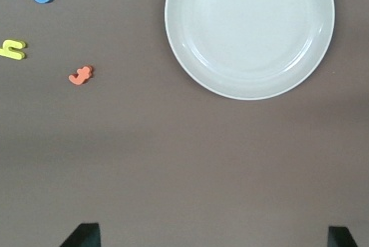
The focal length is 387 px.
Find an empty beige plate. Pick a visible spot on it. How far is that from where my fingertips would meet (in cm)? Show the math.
Where the fingertips would meet: at (217, 234), depth ≈ 16.4 cm
Empty beige plate: at (249, 14), depth ≈ 46.7 cm
Ahead = object depth - fingertip depth = 46.7 - 16.4 = 30.3 cm
Right of the fingertips ≈ 1.9 cm
Down from the fingertips ≈ -15.5 cm
Distance = √(ahead² + right² + down²) = √(30.3² + 1.9² + (-15.5)²) = 34.1 cm
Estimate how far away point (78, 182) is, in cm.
55.2
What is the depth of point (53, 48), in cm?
48.9
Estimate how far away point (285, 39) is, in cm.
47.6
